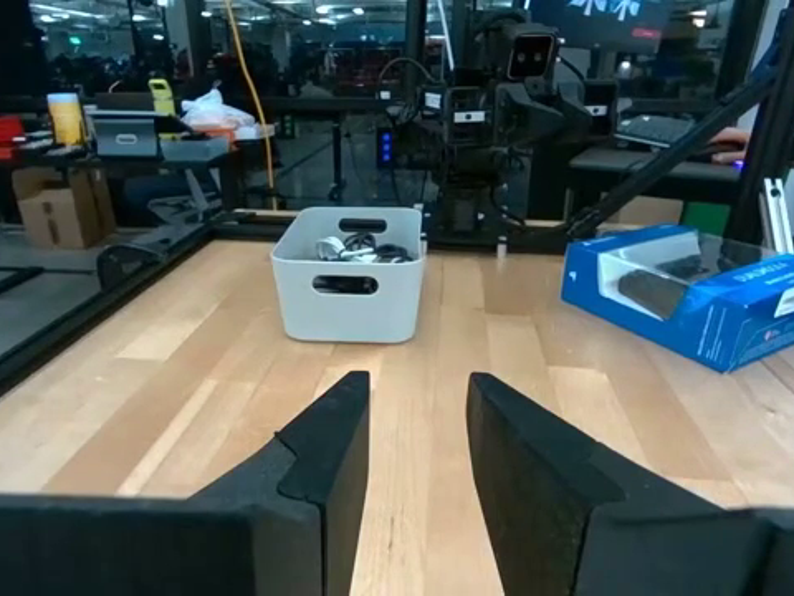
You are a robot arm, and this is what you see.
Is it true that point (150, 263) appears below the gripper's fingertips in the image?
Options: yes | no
no

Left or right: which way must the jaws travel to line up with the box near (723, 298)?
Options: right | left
right

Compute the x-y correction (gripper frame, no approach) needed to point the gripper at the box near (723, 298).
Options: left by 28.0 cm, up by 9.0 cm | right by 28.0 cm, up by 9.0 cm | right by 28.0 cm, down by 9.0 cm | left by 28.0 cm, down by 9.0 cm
right by 28.0 cm, down by 9.0 cm

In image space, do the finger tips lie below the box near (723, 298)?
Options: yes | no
yes

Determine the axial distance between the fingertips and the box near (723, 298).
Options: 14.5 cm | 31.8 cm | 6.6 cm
31.8 cm

